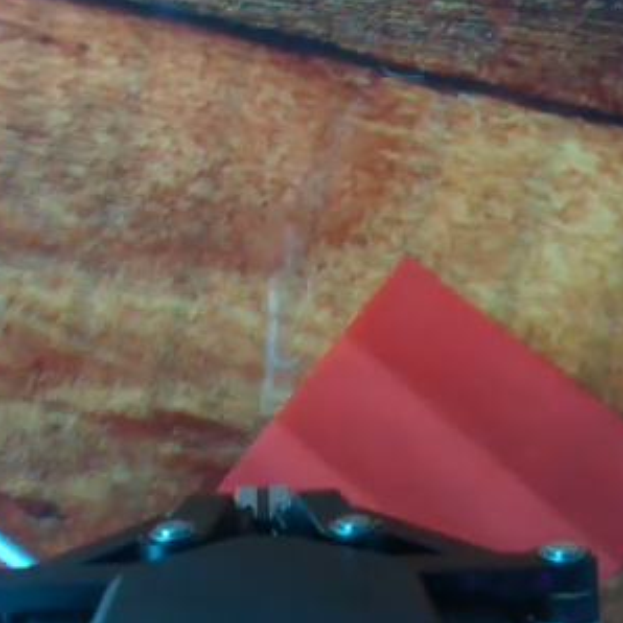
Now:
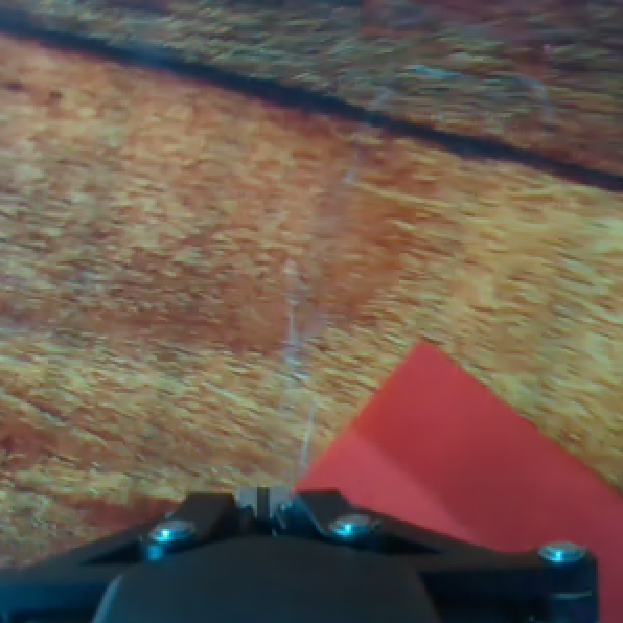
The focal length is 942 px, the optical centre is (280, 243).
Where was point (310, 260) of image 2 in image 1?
[308, 188]
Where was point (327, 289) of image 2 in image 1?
[323, 213]
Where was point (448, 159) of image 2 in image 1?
[427, 95]
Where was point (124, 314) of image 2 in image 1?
[143, 243]
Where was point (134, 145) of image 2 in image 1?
[153, 90]
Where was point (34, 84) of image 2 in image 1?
[63, 37]
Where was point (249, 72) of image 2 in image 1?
[256, 21]
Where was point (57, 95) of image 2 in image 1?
[84, 46]
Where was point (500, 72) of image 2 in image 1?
[472, 16]
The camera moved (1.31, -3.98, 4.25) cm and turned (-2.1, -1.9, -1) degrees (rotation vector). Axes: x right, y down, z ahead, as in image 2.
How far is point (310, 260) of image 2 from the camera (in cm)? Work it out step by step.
In image 1: (308, 188)
Lens distortion: small
With the camera's turn undone = (308, 188) rotated by (2.1, 1.9, 1) degrees = (341, 154)
Parallax in y = 154 - 260 = -106 px
Pixels from centre = 154 - 243 = -89 px
Depth = (focal length * move down - pixels from centre * move ahead) / parallax = (942 * (-3.98) - (-89) * 4.25) / (-106) = (-3749.16 - (-378.25)) / (-106) = -3370.91 / (-106) = 31.8 cm
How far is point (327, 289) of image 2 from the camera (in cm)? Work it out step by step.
In image 1: (323, 213)
Lens distortion: small
With the camera's turn undone = (323, 213) rotated by (2.1, 1.9, 1) degrees = (355, 179)
Parallax in y = 179 - 289 = -110 px
Pixels from centre = 179 - 243 = -64 px
Depth = (focal length * move down - pixels from centre * move ahead) / parallax = (942 * (-3.98) - (-64) * 4.25) / (-110) = (-3749.16 - (-272)) / (-110) = -3477.16 / (-110) = 31.6 cm
